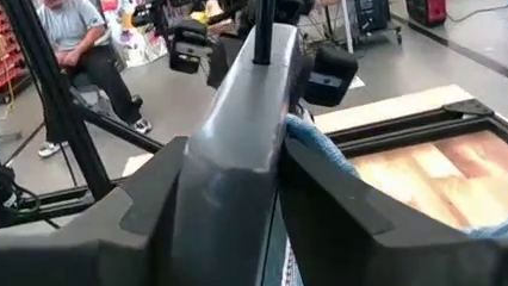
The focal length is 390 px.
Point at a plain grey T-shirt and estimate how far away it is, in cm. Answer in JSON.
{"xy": [67, 23], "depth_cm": 306.2}
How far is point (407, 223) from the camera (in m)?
0.062
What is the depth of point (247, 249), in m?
0.076
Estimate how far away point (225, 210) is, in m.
0.074
